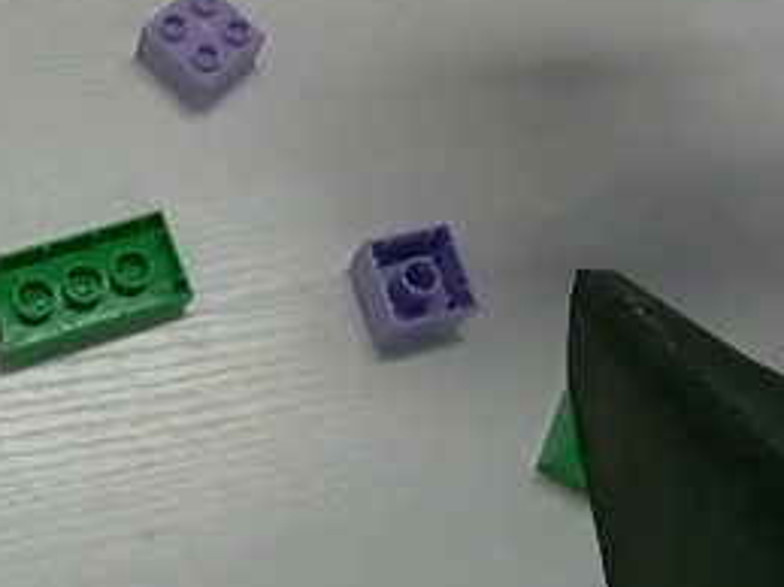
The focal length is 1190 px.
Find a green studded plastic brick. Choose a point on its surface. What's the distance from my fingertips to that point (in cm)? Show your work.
Where the fingertips would meet: pixel (258, 293), depth ≈ 14.9 cm
Green studded plastic brick: pixel (77, 291), depth ≈ 38.3 cm
Ahead = object depth − fingertip depth = 38.3 − 14.9 = 23.4 cm
Right of the fingertips ≈ -6.7 cm
Down from the fingertips ≈ 2.6 cm
Total distance = √(ahead² + right² + down²) = √(23.4² + (-6.7)² + 2.6²) = 24.5 cm
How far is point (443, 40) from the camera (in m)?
0.464
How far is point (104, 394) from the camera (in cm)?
37.5
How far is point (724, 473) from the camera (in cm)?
9.3
